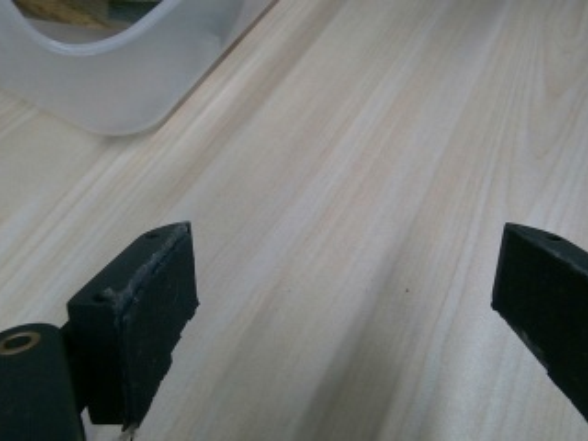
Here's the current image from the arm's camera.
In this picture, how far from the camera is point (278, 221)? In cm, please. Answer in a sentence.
Point (278, 221) lies at roughly 15.3 centimeters from the camera.

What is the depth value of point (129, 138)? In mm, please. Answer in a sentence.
Measured from the camera, point (129, 138) is 167 millimeters away.

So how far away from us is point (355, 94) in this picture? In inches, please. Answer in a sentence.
From where the picture was taken, point (355, 94) is about 7.3 inches away.

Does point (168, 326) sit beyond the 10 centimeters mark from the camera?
No

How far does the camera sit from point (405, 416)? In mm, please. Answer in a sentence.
Seen from the camera, point (405, 416) lies at a depth of 123 millimeters.

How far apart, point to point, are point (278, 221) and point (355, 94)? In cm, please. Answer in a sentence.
Between point (278, 221) and point (355, 94), the distance is 7.5 centimeters.

